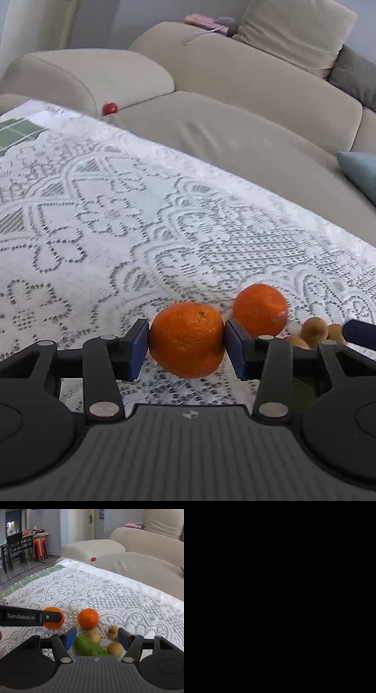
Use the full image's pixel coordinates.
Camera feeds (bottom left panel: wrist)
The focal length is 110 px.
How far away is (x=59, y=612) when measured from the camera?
0.182 m

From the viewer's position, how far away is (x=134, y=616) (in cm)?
24.2

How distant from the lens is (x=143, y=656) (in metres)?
0.158

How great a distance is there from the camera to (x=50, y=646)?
0.082 metres

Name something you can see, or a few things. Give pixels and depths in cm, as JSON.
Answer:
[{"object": "cucumber", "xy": [89, 647], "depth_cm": 14.7}]

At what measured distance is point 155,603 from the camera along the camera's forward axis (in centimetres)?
28.2

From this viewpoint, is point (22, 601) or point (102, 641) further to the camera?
point (22, 601)

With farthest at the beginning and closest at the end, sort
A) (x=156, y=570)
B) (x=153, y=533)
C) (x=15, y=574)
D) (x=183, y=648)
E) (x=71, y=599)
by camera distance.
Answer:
(x=15, y=574) → (x=153, y=533) → (x=156, y=570) → (x=71, y=599) → (x=183, y=648)

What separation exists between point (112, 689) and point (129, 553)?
0.913 m

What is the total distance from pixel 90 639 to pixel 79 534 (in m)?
2.675

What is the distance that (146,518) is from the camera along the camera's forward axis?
2.588 ft

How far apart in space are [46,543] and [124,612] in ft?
9.079

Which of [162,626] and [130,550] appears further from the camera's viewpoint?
[130,550]

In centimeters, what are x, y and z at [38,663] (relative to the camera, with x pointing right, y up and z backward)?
(-3.2, -3.6, -4.8)

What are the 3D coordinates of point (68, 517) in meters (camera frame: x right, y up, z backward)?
(-0.522, 1.765, -1.682)

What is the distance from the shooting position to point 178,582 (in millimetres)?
392

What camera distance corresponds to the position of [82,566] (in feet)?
1.699

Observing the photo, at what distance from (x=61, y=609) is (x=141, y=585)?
297mm
